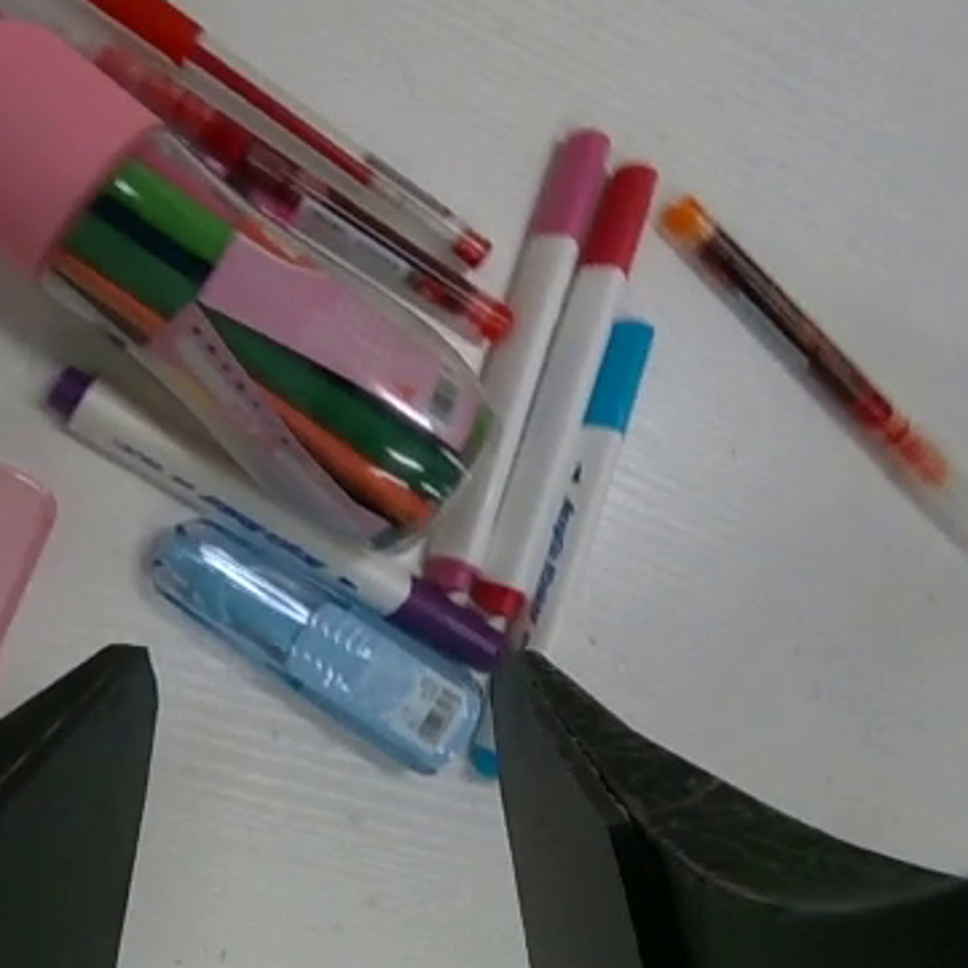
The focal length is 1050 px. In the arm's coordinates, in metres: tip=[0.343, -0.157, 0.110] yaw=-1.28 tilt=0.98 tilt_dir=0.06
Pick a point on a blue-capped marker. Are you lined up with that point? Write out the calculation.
Blue-capped marker: pixel (612, 403)
Where the gripper would land if lowered vertically: (201, 646)
Gap right in the image ≈ 0.103 m
Gap up in the image ≈ 0.060 m
Image right, in the arm's axes = (cos(yaw), sin(yaw)) = (cos(-1.28), sin(-1.28)) = (0.287, -0.958)
Image up, in the arm's axes = (-sin(yaw), cos(yaw)) = (0.958, 0.287)
Move = gap right × image right + gap up × image up = 0.103 × (0.287, -0.958) + 0.060 × (0.958, 0.287) = (0.087, -0.081) m
Target = tip + move = (0.343, -0.157) + (0.087, -0.081) = (0.430, -0.238) m
Length of the move = √(0.087² + (-0.081)²) = 0.119 m
Lined up (within 0.02 m)? 0.119 ≥ 0.02, so no
